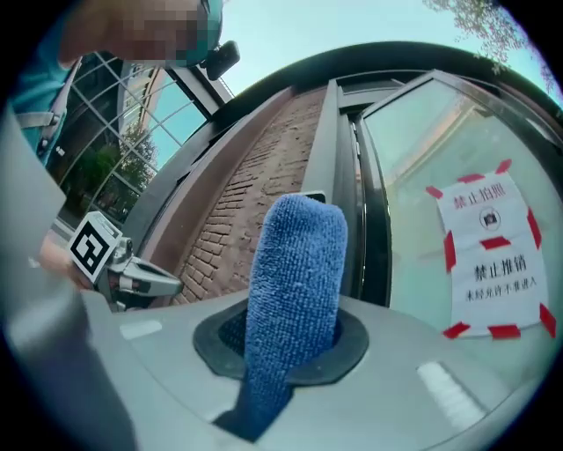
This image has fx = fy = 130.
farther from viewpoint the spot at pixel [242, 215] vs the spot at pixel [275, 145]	spot at pixel [275, 145]
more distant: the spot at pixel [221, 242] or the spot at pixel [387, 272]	spot at pixel [221, 242]
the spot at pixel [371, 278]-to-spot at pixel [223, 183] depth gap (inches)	29
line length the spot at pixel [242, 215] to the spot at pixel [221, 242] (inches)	8
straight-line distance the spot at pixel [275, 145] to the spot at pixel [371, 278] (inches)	47
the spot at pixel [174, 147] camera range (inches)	119
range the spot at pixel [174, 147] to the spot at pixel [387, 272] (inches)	200
